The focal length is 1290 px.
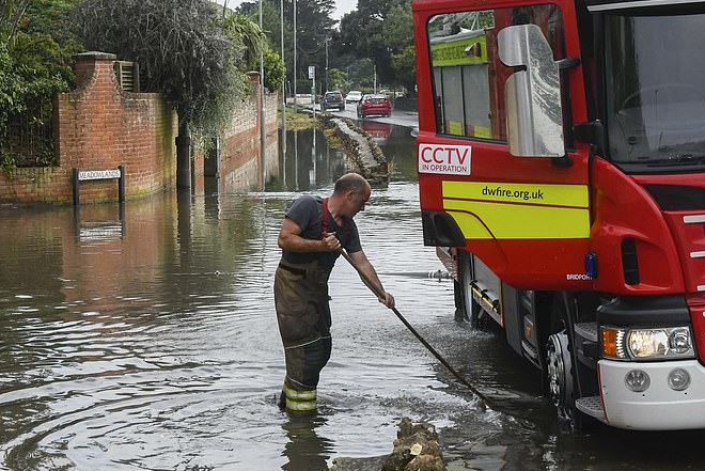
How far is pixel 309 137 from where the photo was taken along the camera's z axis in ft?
222

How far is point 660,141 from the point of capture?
7134 millimetres

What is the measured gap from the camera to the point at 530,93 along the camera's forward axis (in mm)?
7310

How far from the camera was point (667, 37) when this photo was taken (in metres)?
7.19

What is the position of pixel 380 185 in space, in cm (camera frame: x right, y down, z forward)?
(66, -117, 3014)

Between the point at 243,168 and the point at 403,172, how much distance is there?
8449 mm

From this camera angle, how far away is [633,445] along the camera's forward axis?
791cm

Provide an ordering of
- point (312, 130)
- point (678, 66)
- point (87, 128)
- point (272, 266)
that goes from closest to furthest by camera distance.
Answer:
point (678, 66)
point (272, 266)
point (87, 128)
point (312, 130)

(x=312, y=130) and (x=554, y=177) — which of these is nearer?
(x=554, y=177)

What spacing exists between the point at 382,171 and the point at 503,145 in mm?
23463

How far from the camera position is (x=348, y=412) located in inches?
353

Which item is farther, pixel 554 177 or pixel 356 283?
pixel 356 283

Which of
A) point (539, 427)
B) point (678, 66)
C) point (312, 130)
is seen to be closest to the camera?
point (678, 66)

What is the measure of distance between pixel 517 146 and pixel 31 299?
7.96 meters

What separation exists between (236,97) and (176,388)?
22276 millimetres

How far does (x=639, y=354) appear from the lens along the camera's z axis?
276 inches

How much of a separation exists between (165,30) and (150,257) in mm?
12703

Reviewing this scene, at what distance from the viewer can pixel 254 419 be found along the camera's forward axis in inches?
346

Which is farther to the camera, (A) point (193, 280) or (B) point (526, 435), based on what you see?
(A) point (193, 280)

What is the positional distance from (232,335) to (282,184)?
962 inches

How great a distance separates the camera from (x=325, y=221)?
28.4 feet

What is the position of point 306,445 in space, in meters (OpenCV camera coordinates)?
(-0.29, 1.32, 8.09)

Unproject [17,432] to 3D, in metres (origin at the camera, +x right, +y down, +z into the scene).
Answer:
(-2.20, 1.29, 8.38)
